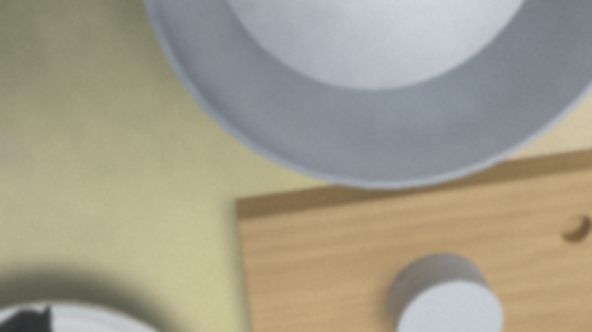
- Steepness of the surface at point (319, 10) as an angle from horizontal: 0 degrees
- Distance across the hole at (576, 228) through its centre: 0.5 in
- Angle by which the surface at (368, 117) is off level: 55 degrees
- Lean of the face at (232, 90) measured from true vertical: 25 degrees
